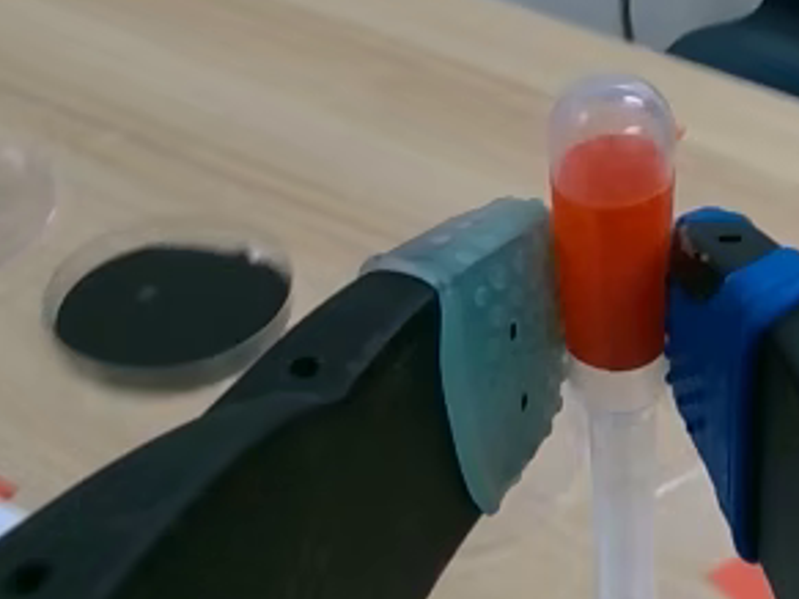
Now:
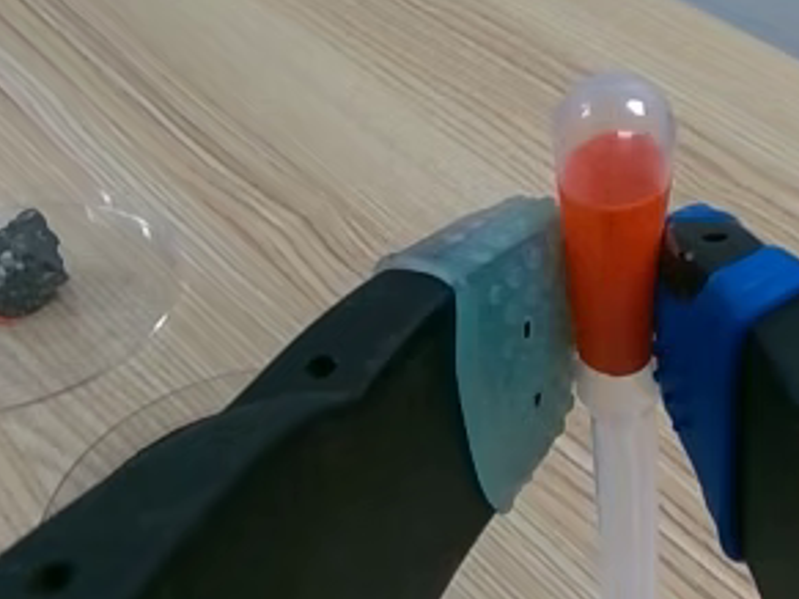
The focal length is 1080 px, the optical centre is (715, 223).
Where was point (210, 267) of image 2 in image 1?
[74, 175]
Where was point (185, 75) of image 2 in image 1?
out of view
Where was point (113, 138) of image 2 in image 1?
out of view
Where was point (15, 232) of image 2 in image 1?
out of view
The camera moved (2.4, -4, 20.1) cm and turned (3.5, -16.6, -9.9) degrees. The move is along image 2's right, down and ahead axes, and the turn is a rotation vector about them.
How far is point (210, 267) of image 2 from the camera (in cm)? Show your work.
In image 1: (74, 175)
Lens distortion: too large to triangulate
Estimated depth ~ 33.2 cm
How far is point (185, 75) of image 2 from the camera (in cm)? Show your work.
In image 1: out of view, so can't triangulate
Estimated depth ~ 41.5 cm
